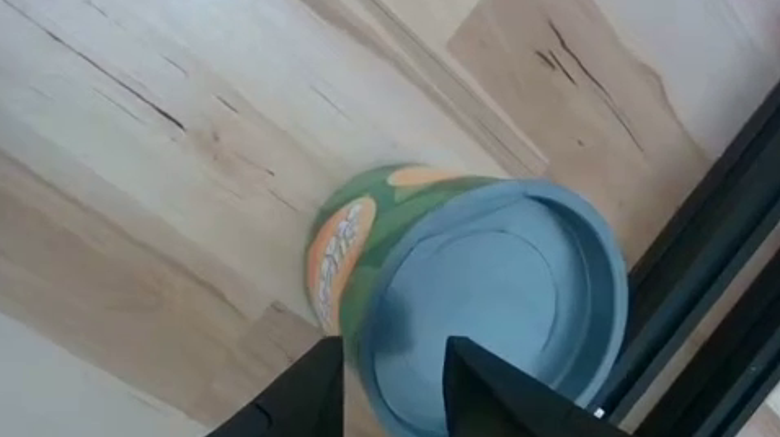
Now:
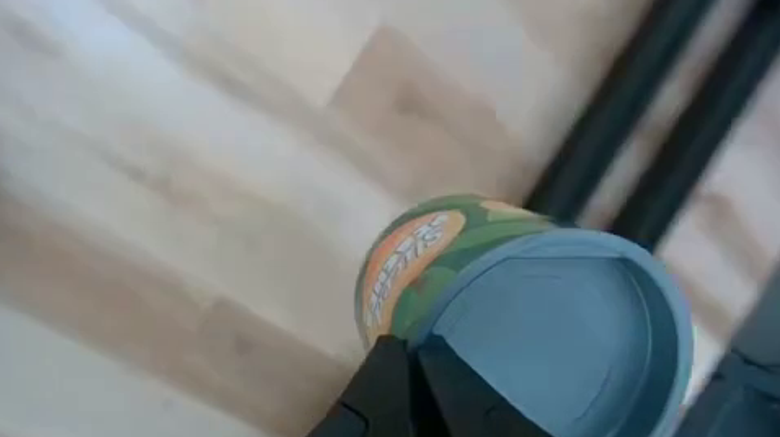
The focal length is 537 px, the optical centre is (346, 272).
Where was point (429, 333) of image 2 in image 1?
on the gripper
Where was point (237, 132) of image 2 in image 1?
[318, 72]
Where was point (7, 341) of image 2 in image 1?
out of view
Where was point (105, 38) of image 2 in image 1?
out of view
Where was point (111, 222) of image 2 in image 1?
[129, 186]
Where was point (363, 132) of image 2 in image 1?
[487, 91]
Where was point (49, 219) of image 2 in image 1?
[38, 173]
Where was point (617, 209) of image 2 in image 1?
out of view
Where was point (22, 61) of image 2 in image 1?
out of view
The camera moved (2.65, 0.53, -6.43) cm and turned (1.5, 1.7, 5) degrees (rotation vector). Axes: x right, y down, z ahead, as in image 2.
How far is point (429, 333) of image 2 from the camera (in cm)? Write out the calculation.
Match in image 1: it moves with the camera, so can't triangulate
Depth by eye ≈ 10.4 cm
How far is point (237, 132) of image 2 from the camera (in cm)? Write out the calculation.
Match in image 1: (318, 72)
Lens distortion: small
Without the rotation = (318, 72) rotated by (-1.5, -1.7, -5) degrees = (286, 91)
Disparity in x = 286 − 237 = 49 px
Pixels from centre = 286 − 346 = -60 px
Depth = (focal length × move right − pixels from centre × move ahead) / disparity = (537 × 2.65 − (-60) × (-6.43)) / 49 = (1423.05 − 385.8) / 49 = 1037.25 / 49 = 21.2 cm
